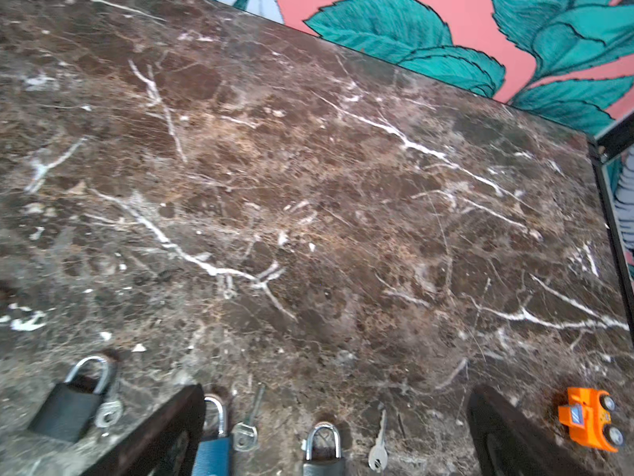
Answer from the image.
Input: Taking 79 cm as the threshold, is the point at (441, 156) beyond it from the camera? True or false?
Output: False.
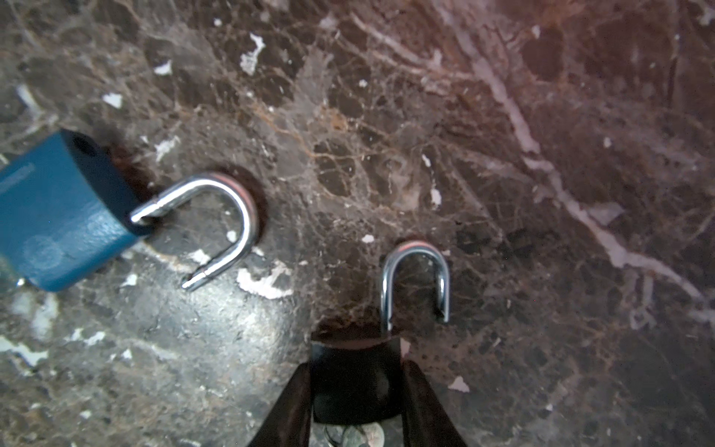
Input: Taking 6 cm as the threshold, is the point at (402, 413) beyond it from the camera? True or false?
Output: True.
